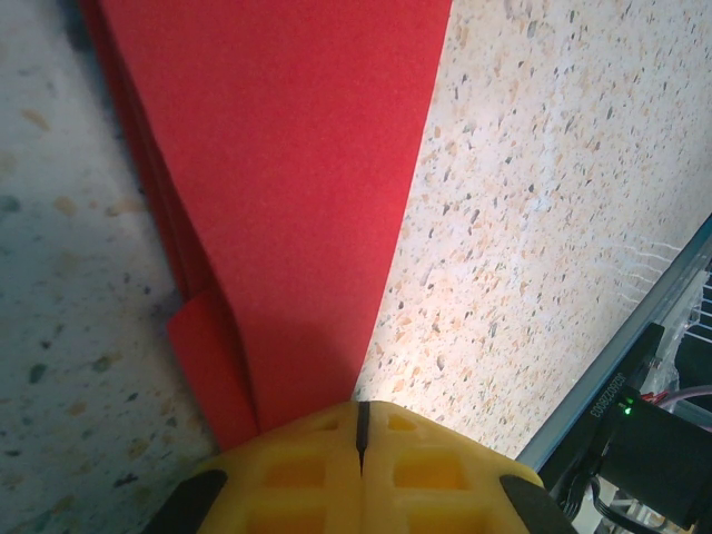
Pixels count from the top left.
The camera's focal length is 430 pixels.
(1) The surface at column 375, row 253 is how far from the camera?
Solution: 0.078 metres
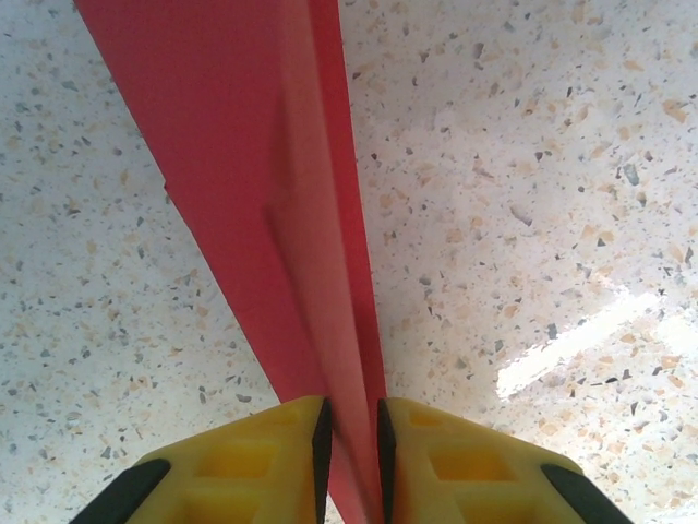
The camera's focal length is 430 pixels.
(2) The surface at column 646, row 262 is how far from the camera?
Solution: 0.101 metres
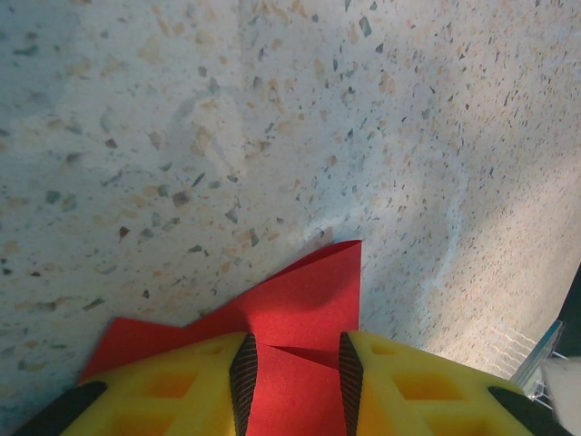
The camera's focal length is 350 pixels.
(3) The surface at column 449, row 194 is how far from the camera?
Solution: 0.142 metres
